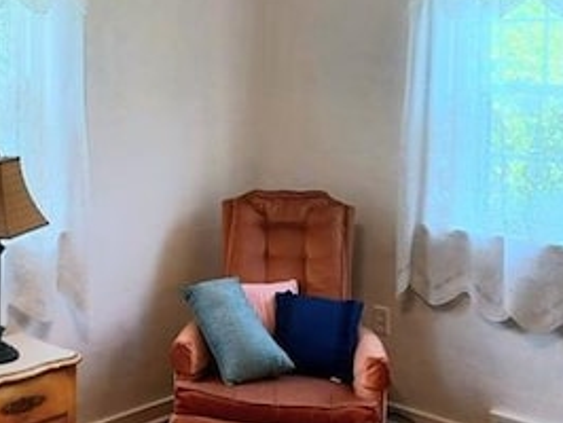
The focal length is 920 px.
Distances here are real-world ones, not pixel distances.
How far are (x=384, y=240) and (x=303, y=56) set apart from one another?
0.92 metres

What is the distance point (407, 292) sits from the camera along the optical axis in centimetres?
413

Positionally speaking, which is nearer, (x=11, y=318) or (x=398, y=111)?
(x=11, y=318)

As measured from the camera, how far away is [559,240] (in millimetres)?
3648

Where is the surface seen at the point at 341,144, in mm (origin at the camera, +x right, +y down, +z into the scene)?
(266, -306, 4258)

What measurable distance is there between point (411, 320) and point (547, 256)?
27.7 inches

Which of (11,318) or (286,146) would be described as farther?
(286,146)

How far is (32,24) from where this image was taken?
10.6 ft

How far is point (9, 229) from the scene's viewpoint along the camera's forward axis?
9.40 feet

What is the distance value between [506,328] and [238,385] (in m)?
1.15

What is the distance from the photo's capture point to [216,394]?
10.8ft

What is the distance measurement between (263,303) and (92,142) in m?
0.94

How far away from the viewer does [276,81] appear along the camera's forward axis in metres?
4.43

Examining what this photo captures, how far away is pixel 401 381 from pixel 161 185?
134 centimetres

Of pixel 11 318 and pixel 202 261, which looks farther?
pixel 202 261

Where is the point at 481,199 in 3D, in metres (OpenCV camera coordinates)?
(0.77, -0.05, 3.80)

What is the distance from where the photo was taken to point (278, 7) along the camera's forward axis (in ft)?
14.3

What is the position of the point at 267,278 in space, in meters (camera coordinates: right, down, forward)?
(-0.07, 0.28, 3.96)

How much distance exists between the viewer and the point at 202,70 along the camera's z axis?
13.6 ft

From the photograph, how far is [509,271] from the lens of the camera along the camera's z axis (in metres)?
3.77

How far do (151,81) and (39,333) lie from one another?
116cm
